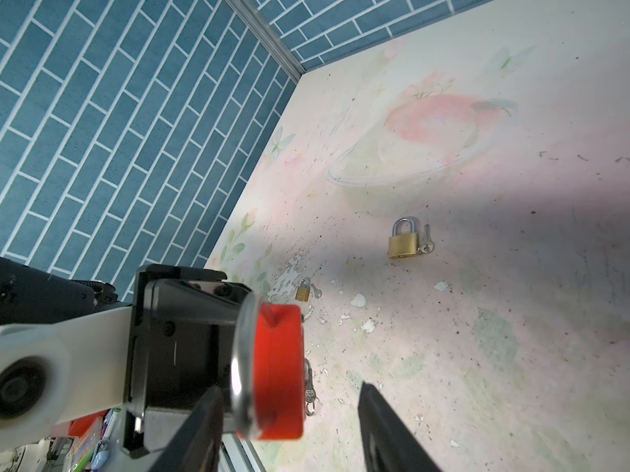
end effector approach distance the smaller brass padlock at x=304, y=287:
0.29 metres
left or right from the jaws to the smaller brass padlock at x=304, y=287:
Right
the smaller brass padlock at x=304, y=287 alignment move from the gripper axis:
Right 0.03 metres, down 0.16 metres
